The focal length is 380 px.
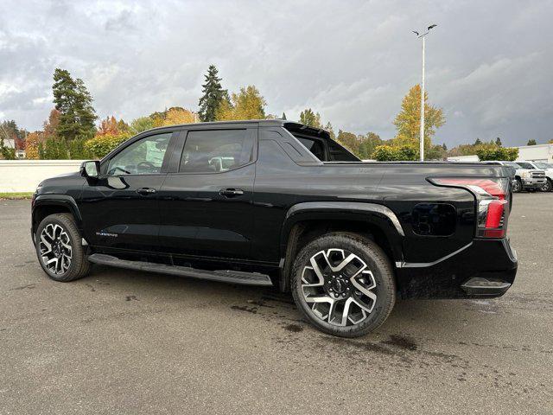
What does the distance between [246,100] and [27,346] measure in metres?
37.2

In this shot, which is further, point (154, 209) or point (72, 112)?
point (72, 112)

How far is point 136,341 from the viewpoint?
3090 millimetres

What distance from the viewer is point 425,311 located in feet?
12.3

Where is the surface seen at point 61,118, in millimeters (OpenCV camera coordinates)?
(-35846, -14930, 64062)

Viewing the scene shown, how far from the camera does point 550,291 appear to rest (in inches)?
170

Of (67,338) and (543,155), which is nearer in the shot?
(67,338)

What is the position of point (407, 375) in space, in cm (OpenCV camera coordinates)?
(89, 115, 262)

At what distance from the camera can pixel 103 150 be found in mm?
23594

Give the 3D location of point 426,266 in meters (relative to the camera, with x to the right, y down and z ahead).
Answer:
(1.13, 0.45, 2.89)

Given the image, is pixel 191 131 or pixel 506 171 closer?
pixel 506 171

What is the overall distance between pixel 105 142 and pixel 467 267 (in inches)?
956

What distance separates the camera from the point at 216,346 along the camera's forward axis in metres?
3.03

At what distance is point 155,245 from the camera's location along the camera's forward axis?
3.90 metres

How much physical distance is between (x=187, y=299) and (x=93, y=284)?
1.31m

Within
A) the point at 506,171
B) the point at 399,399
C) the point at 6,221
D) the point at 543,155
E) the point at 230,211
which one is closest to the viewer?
the point at 399,399

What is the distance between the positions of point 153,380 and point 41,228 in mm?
3076

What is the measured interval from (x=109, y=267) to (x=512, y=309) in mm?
4872

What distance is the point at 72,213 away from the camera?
4.51 metres

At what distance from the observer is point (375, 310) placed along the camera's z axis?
3016 millimetres

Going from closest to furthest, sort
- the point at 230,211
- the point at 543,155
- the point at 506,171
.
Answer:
the point at 506,171 → the point at 230,211 → the point at 543,155

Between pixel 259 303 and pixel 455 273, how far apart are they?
1.94 m

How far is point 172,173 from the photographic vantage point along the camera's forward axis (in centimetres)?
385
